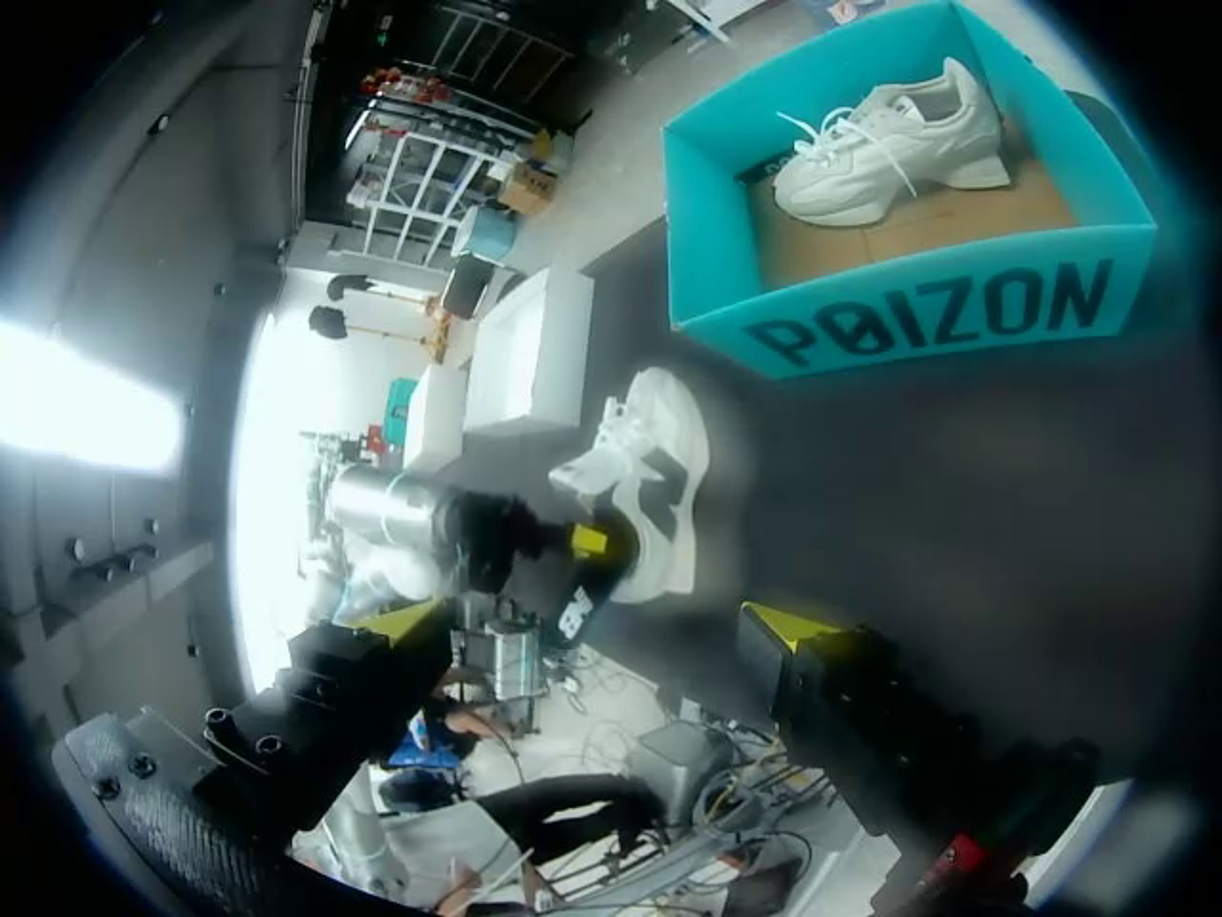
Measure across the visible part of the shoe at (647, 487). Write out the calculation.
Actual size ≈ 23.8 cm
Opposite edges: (605, 405), (694, 578)
Size in pixels = sqrt((694 - 605)^2 + (578 - 405)^2) = 195 px
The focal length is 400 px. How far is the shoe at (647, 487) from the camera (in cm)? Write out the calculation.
Depth = focal length * actual size / size in pixels = 400 * 23.8 / 195 = 48.8 cm
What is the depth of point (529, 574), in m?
0.805
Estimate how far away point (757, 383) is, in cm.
42.0
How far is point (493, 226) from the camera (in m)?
3.268
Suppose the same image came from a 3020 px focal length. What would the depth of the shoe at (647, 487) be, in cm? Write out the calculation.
Depth = focal length * actual size / size in pixels = 3020 * 23.8 / 195 = 368.6 cm
